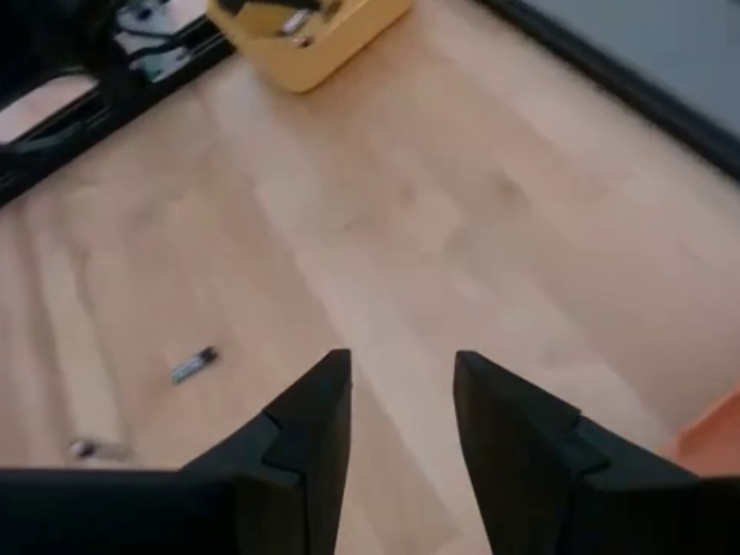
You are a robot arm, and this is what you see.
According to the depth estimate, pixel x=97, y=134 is 57.9 centimeters from the camera.
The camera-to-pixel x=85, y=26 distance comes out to 49.0 centimeters.
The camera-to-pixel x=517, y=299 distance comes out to 36.7 centimeters.
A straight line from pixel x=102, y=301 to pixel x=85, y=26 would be 27.5 centimeters long.
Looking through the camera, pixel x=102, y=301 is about 47.2 centimeters away.
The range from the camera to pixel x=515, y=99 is 45.0 centimeters.
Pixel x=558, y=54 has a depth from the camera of 45.4 centimeters.
